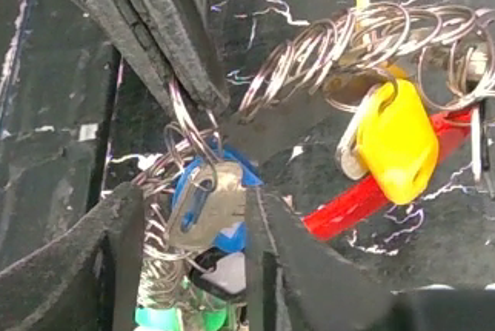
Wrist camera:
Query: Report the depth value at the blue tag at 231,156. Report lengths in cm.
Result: ~16.8 cm
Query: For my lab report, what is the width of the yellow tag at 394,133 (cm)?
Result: ~1.9 cm
